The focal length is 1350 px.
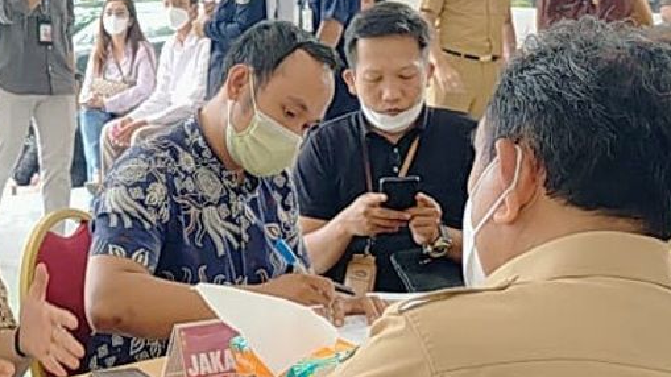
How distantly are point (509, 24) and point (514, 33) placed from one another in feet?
1.50

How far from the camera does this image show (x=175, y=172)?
2.51 m

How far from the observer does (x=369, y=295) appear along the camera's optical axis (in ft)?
8.39

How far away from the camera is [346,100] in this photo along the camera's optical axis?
561cm

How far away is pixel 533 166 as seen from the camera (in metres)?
1.25

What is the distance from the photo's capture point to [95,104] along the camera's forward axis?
759 centimetres

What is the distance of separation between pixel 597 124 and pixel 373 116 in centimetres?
195

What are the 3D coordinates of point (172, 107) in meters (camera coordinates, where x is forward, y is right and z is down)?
(7.25, -0.88, -0.44)

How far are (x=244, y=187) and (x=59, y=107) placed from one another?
365 cm

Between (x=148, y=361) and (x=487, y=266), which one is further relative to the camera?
(x=148, y=361)

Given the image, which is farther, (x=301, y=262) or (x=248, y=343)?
(x=301, y=262)

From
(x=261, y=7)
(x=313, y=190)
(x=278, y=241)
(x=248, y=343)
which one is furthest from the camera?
(x=261, y=7)

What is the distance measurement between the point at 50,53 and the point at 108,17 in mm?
1680

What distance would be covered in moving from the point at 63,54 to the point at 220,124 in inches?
142

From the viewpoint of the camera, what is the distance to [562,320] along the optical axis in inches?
44.9

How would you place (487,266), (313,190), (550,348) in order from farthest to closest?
(313,190), (487,266), (550,348)

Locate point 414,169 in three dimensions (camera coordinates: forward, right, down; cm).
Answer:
(319, 18, -4)

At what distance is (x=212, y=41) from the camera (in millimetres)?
6259

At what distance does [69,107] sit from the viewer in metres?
6.12

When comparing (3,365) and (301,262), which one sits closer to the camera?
(3,365)

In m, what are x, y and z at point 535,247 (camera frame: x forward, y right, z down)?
(1.24, 0.18, 0.05)

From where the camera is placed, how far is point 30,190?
26.8ft

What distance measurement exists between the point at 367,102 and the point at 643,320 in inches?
79.8
